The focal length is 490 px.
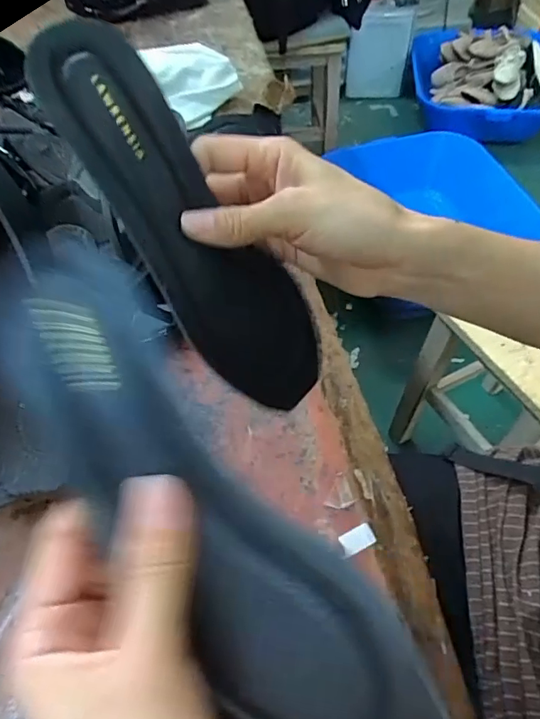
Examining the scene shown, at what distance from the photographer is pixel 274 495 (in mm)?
377

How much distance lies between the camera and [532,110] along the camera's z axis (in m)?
1.58

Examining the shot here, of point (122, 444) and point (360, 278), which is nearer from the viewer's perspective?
point (122, 444)

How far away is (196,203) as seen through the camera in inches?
9.91

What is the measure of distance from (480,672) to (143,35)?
1.06 m

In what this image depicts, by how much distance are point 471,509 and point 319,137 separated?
1.30 meters

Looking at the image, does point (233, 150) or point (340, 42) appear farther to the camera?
point (340, 42)

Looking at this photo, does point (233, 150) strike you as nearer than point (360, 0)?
Yes

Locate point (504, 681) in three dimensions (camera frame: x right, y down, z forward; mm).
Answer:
(172, 236, 357)

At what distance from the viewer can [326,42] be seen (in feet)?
4.04

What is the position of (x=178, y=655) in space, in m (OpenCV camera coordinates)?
(-0.026, 0.084, 0.139)

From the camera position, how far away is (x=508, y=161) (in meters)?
1.56

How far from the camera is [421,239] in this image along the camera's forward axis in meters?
0.25

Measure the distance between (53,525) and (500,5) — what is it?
2757 mm

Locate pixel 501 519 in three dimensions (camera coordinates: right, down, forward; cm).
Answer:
(19.5, 13.5, 41.0)

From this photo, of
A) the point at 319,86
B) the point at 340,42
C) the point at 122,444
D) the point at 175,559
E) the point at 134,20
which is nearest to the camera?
the point at 175,559

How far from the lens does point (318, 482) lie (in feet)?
1.26

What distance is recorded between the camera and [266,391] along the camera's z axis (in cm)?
30.2

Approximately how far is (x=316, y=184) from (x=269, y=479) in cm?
23.3

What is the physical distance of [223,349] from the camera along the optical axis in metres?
0.28

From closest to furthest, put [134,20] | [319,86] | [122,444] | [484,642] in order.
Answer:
[122,444], [484,642], [134,20], [319,86]

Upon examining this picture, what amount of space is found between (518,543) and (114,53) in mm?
434

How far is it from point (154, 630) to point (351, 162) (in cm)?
152.4
